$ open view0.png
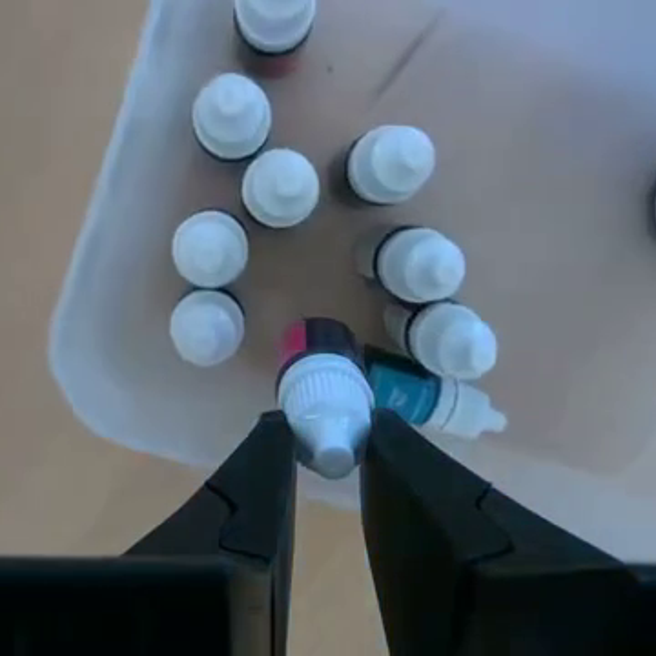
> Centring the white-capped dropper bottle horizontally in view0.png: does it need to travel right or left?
right
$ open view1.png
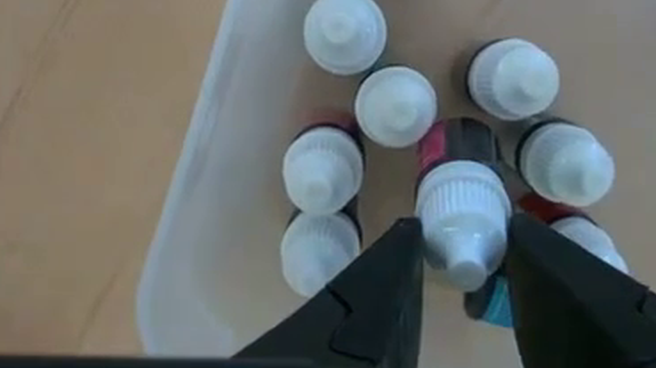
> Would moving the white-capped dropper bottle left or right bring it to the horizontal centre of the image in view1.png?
left
